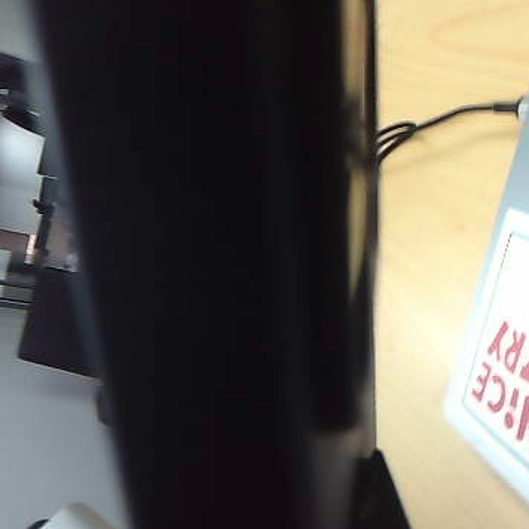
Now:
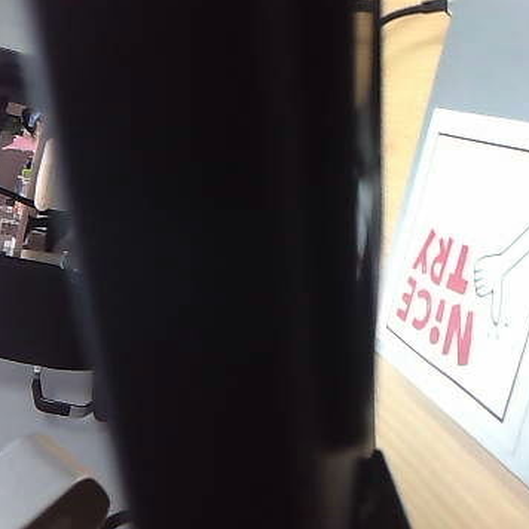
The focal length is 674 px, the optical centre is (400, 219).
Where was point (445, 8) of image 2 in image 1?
[516, 112]
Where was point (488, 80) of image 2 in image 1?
out of view
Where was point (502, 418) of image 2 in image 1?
out of view
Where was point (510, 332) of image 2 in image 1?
out of view
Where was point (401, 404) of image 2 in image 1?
[474, 472]
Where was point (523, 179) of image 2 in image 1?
out of view
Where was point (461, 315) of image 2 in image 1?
out of view
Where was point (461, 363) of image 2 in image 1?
out of view
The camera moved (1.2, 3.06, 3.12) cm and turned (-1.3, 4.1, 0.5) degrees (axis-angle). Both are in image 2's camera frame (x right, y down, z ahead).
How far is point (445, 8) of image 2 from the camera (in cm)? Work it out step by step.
Match in image 1: (516, 112)
Lens distortion: small
Without the rotation = (516, 112) rotated by (1.3, -4.1, -0.5) degrees = (466, 97)
Parallax in y = 97 - 8 = 89 px
Pixels from centre = 97 - 219 = -122 px
Depth = (focal length * move down - pixels from centre * move ahead) / parallax = (674 * 3.06 - (-122) * 3.12) / 89 = (2062.44 - (-380.64)) / 89 = 2443.08 / 89 = 27.5 cm
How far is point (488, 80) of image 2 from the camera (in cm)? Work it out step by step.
Match in image 1: out of view, so can't triangulate
Estimated depth ~ 22.8 cm
